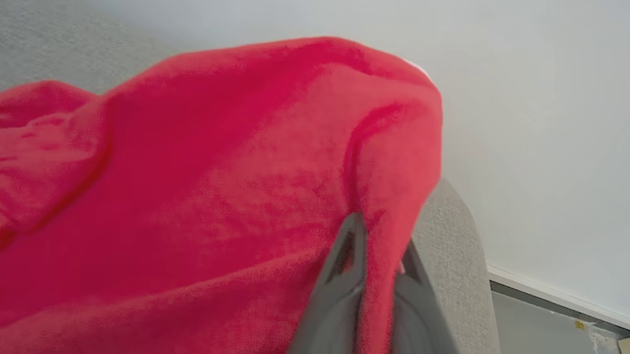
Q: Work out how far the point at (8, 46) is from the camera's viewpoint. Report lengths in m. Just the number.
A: 0.214
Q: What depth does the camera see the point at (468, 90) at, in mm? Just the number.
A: 397
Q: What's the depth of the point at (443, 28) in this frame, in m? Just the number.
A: 0.355
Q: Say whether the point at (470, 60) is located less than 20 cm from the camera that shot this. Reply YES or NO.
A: NO.
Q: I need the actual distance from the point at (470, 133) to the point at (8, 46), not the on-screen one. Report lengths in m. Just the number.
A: 0.394
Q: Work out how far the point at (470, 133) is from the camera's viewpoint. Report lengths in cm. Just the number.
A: 43.6
